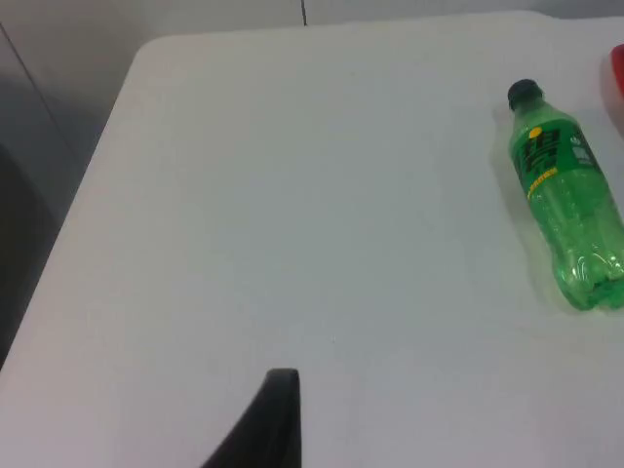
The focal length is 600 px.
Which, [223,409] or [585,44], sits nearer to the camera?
[223,409]

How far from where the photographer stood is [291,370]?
0.422 meters

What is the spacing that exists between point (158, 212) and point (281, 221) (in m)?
0.119

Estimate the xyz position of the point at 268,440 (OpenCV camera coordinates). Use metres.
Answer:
(-0.007, 0.028, 0.086)

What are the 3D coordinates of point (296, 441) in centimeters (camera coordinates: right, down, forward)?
(-0.3, 3.3, 10.0)

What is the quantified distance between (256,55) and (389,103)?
0.623 feet

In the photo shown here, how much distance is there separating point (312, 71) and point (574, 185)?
0.342m

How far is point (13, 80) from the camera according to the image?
2.679 feet

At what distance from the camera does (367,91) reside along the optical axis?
65.1 cm

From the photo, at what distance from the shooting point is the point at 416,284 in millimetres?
477

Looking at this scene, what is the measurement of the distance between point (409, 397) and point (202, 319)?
17.3 cm

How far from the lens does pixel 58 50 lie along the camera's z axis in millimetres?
781

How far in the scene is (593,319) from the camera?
440mm

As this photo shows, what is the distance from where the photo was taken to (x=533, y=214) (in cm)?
48.6

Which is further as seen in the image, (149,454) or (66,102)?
(66,102)

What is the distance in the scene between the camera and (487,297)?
461 mm

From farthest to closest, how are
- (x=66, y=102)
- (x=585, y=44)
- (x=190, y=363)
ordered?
(x=66, y=102) > (x=585, y=44) > (x=190, y=363)
